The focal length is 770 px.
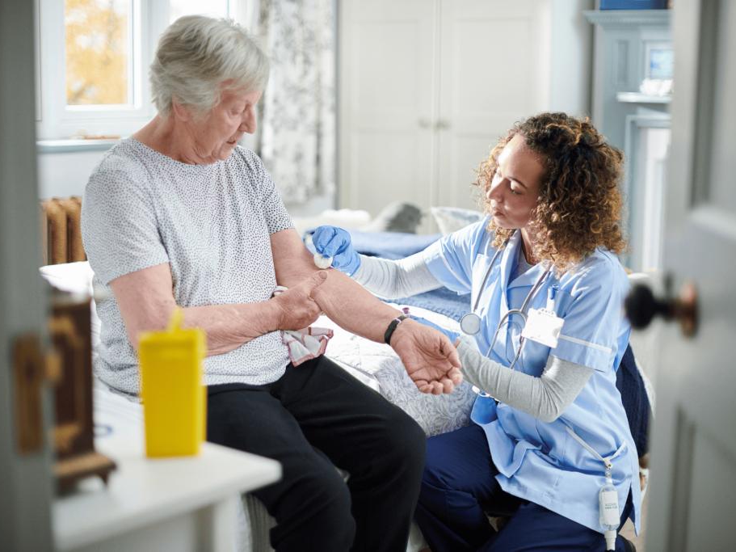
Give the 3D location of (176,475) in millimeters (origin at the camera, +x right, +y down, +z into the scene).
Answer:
(-211, 220, 842)

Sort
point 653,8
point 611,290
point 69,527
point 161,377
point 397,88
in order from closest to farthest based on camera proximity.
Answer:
point 69,527 → point 161,377 → point 611,290 → point 653,8 → point 397,88

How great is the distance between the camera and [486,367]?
158 centimetres

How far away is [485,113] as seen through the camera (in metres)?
4.06

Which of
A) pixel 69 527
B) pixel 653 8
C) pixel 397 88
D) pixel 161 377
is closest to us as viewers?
pixel 69 527

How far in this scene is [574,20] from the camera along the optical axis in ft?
12.6

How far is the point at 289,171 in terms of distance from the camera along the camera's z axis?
4106 millimetres

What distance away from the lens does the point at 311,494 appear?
1.26 m

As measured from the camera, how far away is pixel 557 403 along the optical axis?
1553mm

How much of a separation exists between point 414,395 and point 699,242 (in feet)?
3.47

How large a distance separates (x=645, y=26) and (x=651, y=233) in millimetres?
1002

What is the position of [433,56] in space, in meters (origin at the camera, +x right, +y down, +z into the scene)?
(0.35, -1.18, 4.14)

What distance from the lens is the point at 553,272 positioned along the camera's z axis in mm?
1637

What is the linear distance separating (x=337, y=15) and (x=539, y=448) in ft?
10.9

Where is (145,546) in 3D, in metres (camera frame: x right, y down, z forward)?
(-0.25, 0.31, 0.87)

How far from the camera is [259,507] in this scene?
1412 mm

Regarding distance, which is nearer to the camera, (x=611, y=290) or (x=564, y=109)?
(x=611, y=290)

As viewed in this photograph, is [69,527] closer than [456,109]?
Yes

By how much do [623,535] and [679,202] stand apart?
1393 mm

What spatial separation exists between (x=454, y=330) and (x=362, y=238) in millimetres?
644

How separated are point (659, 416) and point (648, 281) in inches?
7.5

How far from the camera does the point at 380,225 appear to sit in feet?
10.1

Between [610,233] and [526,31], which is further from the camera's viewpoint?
[526,31]
